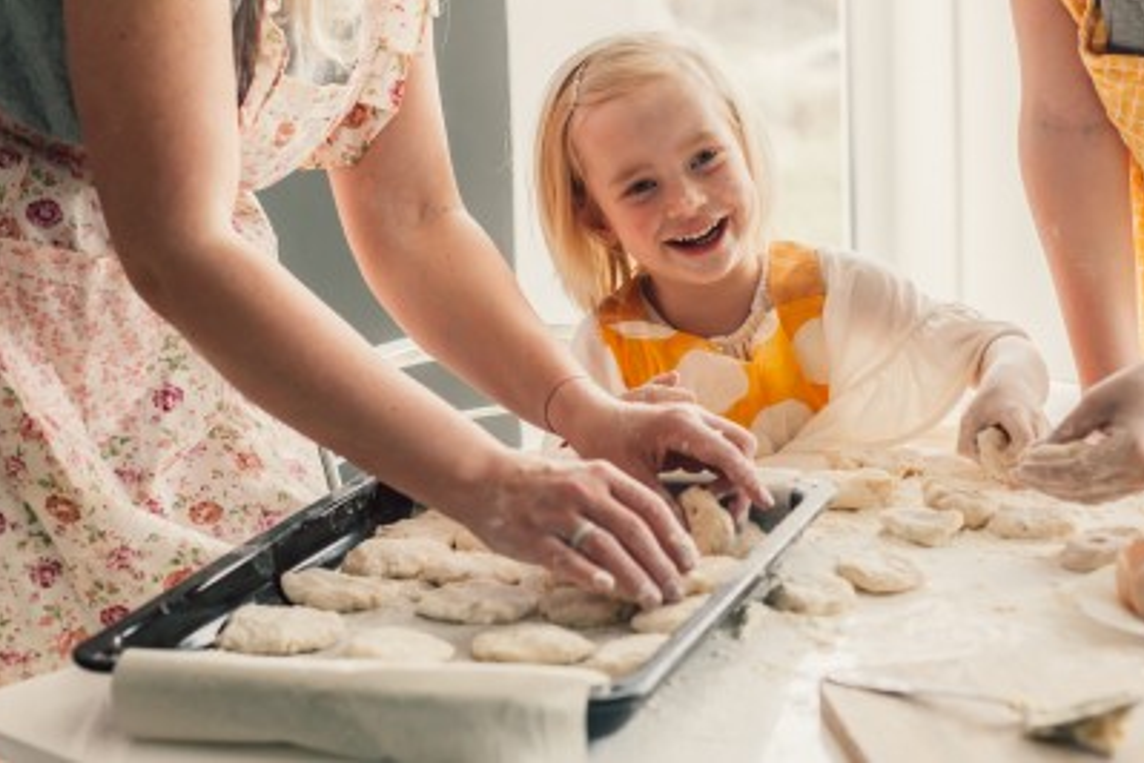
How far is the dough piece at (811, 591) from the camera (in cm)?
125.6
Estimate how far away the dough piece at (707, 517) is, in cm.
133.8
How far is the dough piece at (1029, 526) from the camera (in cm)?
137.6
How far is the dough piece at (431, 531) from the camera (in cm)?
138.9
